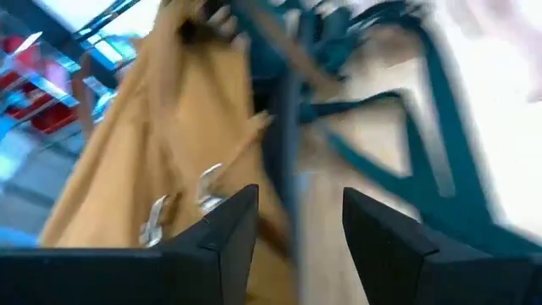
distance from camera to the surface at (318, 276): 23.7 cm
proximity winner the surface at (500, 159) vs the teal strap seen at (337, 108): the surface at (500, 159)
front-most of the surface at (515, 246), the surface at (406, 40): the surface at (515, 246)
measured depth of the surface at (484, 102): 25.3 cm
